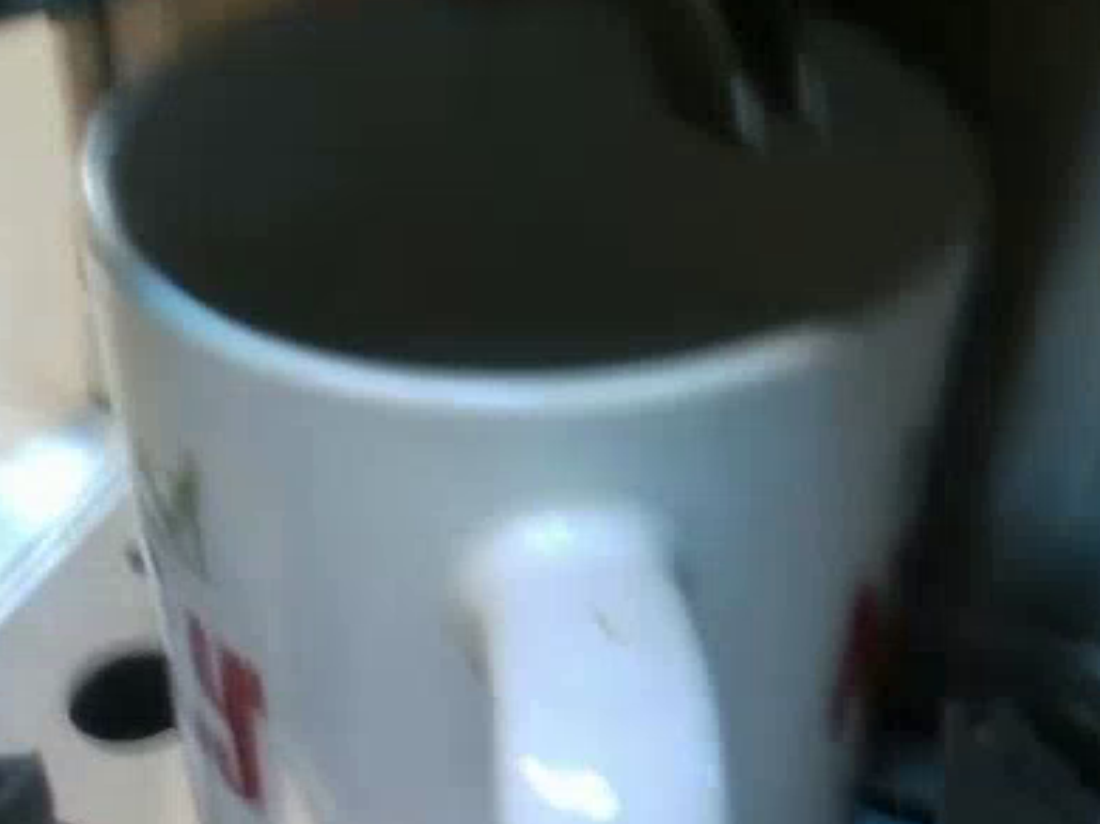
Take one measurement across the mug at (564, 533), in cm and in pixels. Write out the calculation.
True size ≈ 6.8 cm
Edges: (127, 427), (851, 604)
Size in pixels = √((851 − 127)² + (604 − 427)²) = 745 px
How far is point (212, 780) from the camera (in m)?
0.183
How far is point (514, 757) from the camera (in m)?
0.121
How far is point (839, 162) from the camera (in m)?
0.153
